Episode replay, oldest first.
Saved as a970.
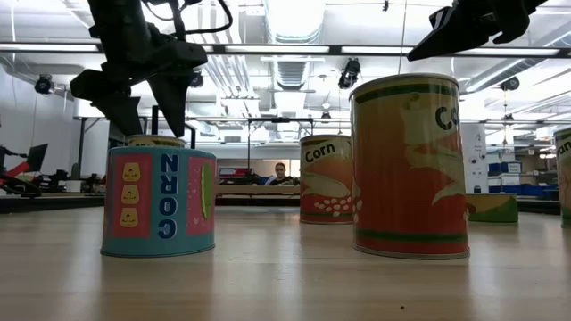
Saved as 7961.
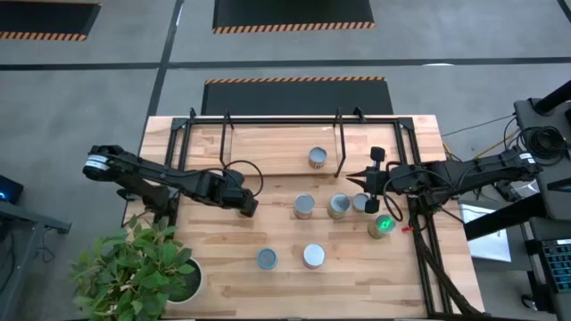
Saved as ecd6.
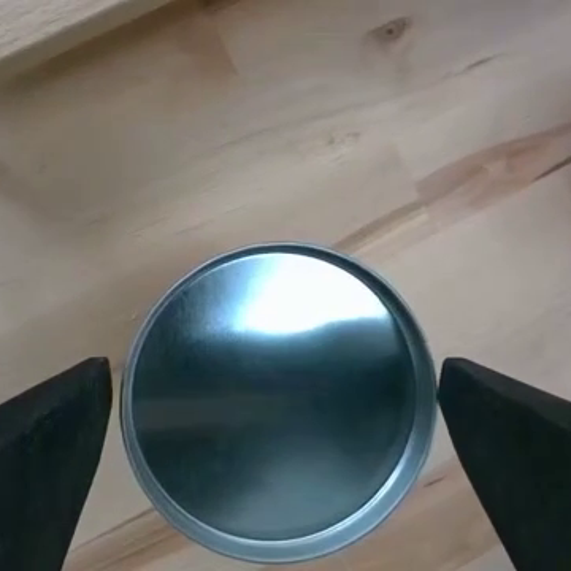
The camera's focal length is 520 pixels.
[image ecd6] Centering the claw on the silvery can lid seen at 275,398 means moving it 0.001 m to the left and 0.004 m down.
